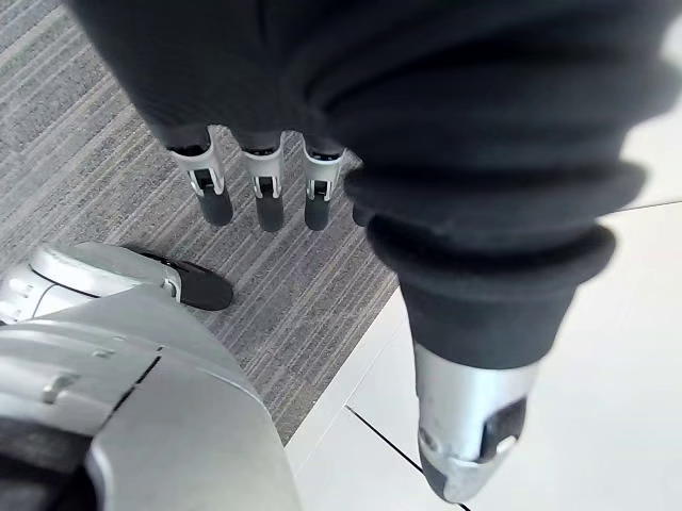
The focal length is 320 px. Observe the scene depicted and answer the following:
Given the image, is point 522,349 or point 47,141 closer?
point 522,349

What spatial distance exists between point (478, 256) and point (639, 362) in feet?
1.085

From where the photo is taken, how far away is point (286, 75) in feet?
0.229

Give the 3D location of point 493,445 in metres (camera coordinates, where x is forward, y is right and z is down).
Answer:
(0.086, 0.039, 0.049)

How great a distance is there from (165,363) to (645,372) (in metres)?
0.360

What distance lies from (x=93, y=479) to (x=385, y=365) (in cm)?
52.0

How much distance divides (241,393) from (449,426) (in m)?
0.074

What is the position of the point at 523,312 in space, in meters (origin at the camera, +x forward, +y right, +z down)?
(0.065, 0.035, 0.010)

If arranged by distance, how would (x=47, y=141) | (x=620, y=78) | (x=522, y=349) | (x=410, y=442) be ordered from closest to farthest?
(x=620, y=78) < (x=522, y=349) < (x=410, y=442) < (x=47, y=141)

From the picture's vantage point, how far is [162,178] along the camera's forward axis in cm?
51.7

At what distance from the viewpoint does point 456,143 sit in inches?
2.27

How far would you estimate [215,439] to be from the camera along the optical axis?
0.090 metres

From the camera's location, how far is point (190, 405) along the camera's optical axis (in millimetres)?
97

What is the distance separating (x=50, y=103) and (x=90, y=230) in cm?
18.8

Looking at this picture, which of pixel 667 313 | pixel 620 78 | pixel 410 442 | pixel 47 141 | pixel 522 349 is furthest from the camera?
pixel 47 141

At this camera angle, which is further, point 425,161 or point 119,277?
point 119,277

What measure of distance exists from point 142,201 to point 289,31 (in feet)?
1.803

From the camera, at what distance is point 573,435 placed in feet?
0.920

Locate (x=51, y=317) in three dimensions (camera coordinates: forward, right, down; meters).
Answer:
(0.141, -0.131, 0.024)

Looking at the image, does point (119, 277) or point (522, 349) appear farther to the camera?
point (119, 277)

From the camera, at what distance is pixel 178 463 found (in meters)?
0.078

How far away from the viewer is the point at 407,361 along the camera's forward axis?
52.4cm

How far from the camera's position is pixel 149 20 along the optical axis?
6.2 cm
